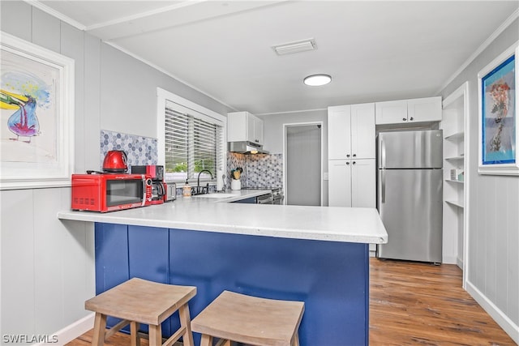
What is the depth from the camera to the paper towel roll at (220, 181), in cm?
381.0
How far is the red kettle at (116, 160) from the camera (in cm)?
193.0
